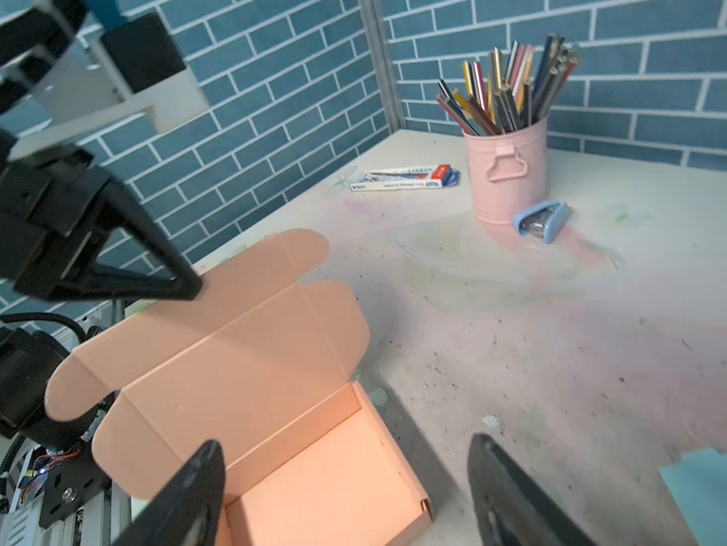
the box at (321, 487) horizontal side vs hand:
left
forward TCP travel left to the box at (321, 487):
11.0 centimeters
